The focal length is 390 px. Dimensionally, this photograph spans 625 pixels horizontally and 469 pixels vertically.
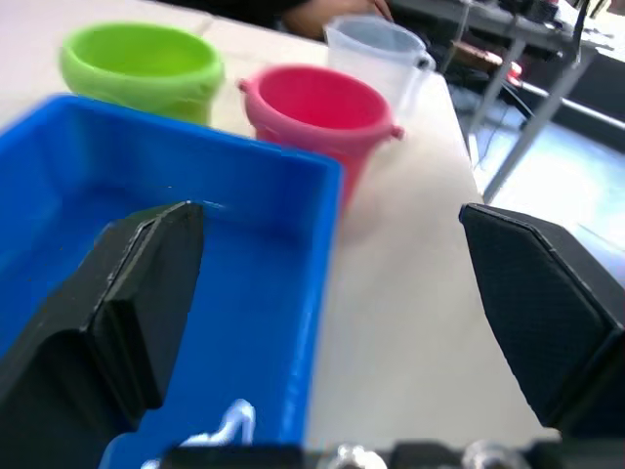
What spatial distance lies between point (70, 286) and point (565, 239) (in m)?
0.085

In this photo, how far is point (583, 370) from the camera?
6.1 centimetres

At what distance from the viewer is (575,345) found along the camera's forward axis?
0.062 meters

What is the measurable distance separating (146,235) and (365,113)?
287mm

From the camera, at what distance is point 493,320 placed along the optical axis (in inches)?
3.40

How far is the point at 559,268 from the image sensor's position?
0.065 metres

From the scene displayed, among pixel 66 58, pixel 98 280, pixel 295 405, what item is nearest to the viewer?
pixel 98 280

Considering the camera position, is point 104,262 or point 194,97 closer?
point 104,262

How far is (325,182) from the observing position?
0.254m

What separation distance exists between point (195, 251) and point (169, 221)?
0.019 m

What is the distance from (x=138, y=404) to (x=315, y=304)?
0.410 ft

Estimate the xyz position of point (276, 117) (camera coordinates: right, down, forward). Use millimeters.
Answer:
(-24, -79, 265)

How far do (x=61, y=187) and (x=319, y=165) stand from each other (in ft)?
0.589

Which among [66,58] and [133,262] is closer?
[133,262]

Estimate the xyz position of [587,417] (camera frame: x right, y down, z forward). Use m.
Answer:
(0.045, 0.030, 0.063)

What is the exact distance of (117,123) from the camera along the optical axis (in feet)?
0.841

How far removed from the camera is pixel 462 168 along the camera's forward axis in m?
0.459

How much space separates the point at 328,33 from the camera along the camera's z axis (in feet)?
1.195

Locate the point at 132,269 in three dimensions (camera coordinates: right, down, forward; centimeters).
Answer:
(-2.9, 0.6, 6.1)

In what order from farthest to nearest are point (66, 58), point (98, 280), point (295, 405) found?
1. point (66, 58)
2. point (295, 405)
3. point (98, 280)

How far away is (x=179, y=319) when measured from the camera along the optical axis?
0.079 m

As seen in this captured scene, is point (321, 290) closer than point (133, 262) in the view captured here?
No

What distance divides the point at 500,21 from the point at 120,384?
115.5 centimetres
